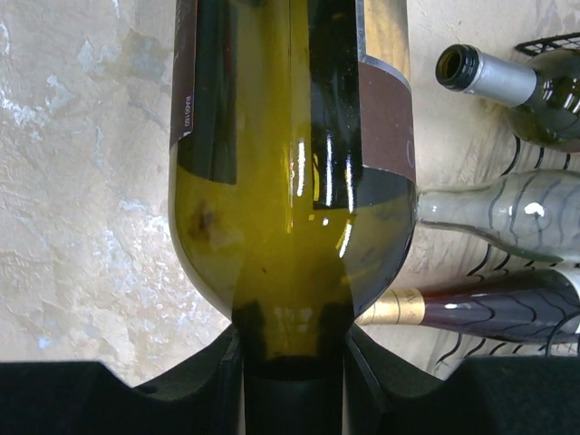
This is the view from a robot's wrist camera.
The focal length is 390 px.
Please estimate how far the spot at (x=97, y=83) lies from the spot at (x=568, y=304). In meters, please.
Somewhere around 0.41 meters.
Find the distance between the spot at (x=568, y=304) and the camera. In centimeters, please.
34 centimeters or so.
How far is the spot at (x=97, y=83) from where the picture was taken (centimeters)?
23 centimeters, roughly.
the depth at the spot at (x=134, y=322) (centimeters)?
Roughly 28 centimeters.
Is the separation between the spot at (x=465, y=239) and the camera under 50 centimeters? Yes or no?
Yes.
